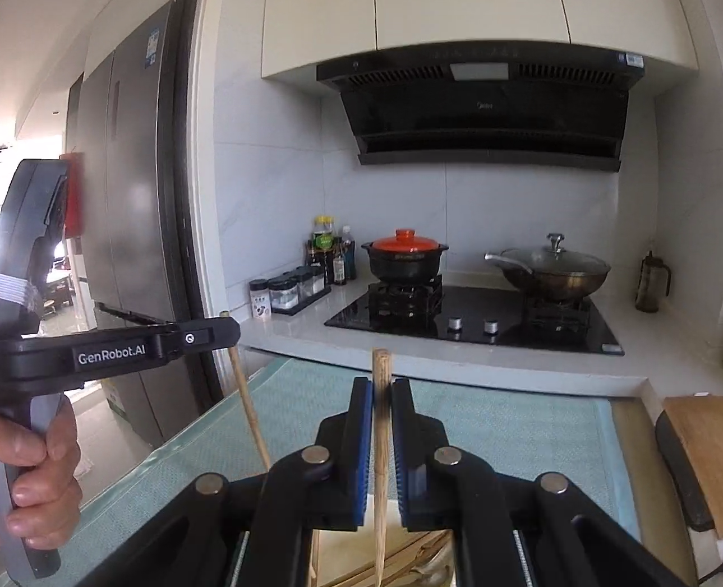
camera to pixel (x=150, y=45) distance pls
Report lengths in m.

The camera is 0.721 m from pixel (x=150, y=45).

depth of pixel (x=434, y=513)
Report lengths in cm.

Close to 6.3 cm.

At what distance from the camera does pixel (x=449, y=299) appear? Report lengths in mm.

Its depth is about 1040 mm.

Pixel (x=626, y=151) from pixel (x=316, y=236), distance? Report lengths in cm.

115.4 cm

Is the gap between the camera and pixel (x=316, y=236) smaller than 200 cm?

yes

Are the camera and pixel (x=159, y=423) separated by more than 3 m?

no

